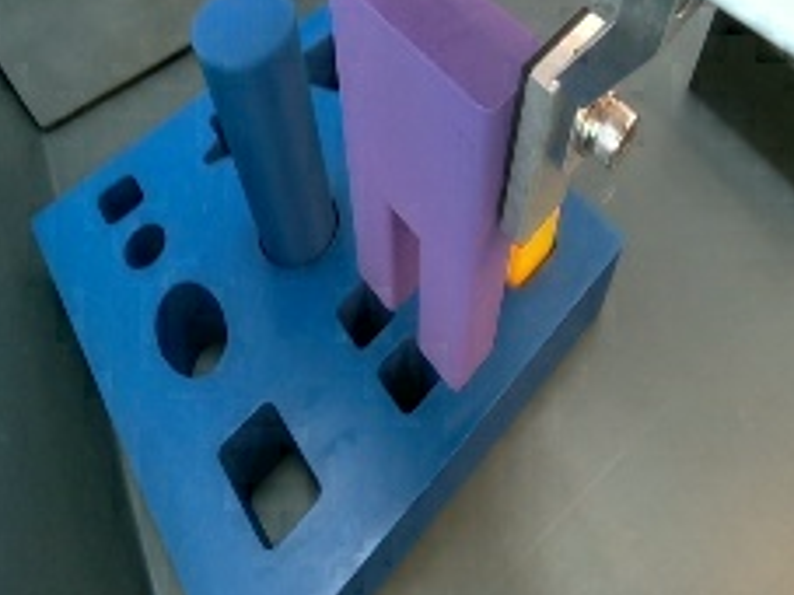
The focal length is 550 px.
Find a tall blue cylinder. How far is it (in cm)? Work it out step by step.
Pixel: (246, 47)
Edge pixels: (224, 138), (310, 109)
Apparent span = √((310 − 224)² + (138 − 109)²) = 91 px
Actual span ≈ 3.7 cm
Distance = focal length × actual span / apparent span = 550 × 3.7 / 91 = 22.4 cm
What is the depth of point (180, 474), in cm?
23.6
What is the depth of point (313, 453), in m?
0.24
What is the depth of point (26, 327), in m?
0.28
